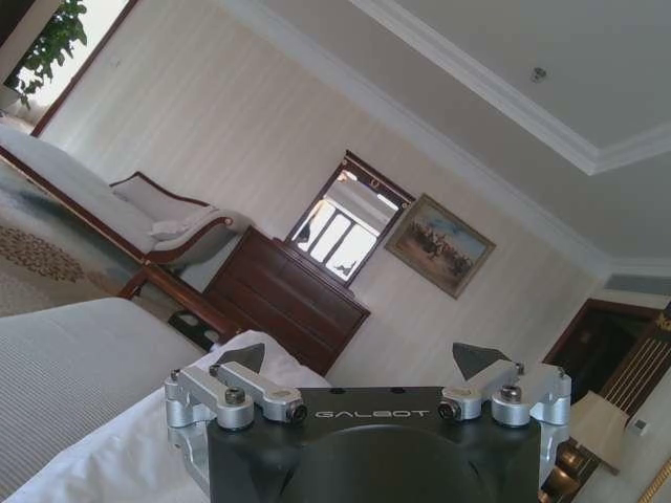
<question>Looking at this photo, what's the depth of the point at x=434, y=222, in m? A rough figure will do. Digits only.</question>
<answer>3.60</answer>
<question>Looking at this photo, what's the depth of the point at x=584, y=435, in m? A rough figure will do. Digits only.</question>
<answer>2.27</answer>
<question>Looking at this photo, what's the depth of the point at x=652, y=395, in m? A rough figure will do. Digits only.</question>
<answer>2.42</answer>
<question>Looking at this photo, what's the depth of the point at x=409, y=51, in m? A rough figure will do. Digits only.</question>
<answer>2.75</answer>
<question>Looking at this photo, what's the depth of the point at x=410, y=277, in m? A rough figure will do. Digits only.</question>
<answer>3.61</answer>
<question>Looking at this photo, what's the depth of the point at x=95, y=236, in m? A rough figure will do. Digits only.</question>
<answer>3.34</answer>
